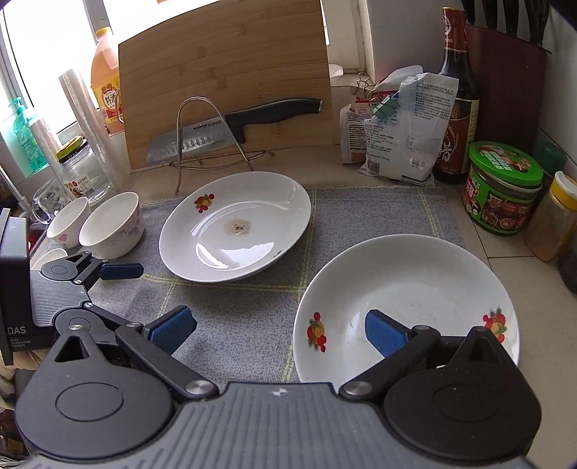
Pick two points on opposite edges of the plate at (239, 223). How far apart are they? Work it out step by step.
True size ~ 17.7 cm
Edges: (164, 262), (305, 191)
Size in the image = sqrt((305 - 164)**2 + (262 - 191)**2) = 158 px
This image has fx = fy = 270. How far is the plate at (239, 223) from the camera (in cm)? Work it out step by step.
Depth = focal length * true size / size in the image = 270 * 17.7 / 158 = 30.2 cm
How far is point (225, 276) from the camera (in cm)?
25.0
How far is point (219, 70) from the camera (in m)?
0.313
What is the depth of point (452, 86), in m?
0.217
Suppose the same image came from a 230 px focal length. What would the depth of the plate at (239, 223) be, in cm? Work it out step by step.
Depth = focal length * true size / size in the image = 230 * 17.7 / 158 = 25.8 cm
